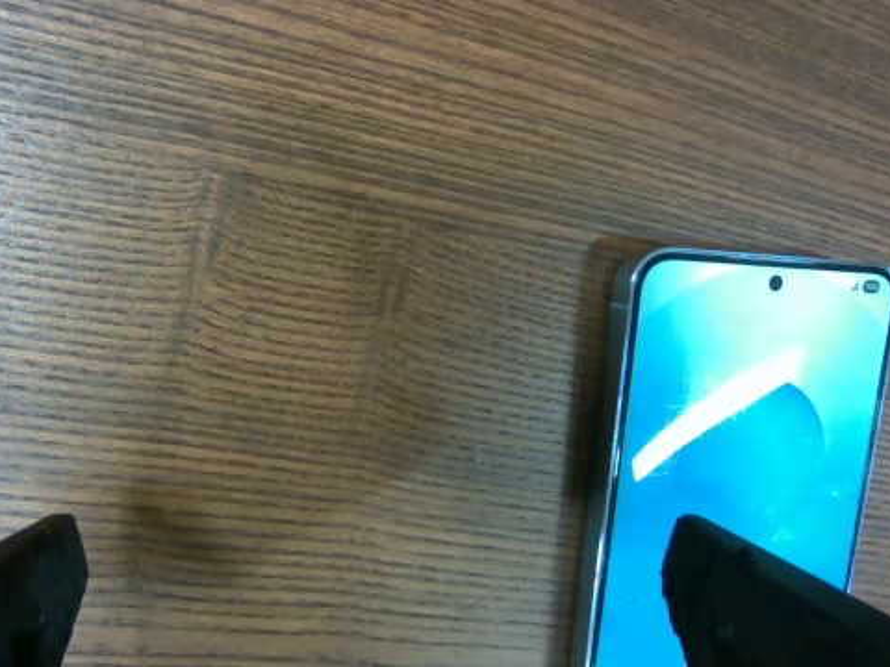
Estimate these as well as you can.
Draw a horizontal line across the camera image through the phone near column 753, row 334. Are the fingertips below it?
Yes.

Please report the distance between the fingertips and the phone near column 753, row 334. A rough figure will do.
It's 4 in.

